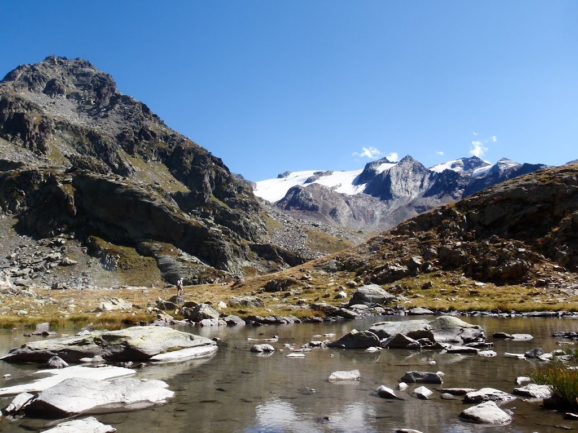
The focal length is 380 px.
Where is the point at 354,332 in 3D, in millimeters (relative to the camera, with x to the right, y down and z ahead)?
(4306, 7595, 25203)

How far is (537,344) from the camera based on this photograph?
22.8 metres

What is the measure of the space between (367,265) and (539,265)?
27351mm

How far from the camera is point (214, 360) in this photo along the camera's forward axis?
2036cm

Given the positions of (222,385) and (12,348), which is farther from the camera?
(12,348)

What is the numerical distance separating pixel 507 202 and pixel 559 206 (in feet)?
26.5

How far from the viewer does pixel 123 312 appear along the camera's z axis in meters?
42.9

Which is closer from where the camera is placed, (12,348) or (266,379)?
(266,379)

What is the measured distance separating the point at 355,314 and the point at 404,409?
3506cm

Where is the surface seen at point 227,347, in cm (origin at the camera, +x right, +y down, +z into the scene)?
(-395, 840, 2462)

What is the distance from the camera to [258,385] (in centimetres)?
1508

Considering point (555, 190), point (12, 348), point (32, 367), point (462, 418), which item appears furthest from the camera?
point (555, 190)

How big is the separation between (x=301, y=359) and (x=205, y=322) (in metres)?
20.7

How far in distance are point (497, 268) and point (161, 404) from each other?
197 ft

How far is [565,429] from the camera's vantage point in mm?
9547

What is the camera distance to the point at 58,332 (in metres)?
30.8

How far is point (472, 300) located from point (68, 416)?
52.1 m

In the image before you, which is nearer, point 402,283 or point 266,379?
point 266,379

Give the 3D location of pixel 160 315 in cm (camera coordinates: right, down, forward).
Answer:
(-1324, 1017, 3950)

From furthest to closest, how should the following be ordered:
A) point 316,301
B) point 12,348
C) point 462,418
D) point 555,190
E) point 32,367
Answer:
1. point 555,190
2. point 316,301
3. point 12,348
4. point 32,367
5. point 462,418

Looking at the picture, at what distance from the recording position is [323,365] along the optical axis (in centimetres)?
1895

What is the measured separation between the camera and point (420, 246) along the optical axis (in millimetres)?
72250

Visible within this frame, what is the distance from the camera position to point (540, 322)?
113 feet
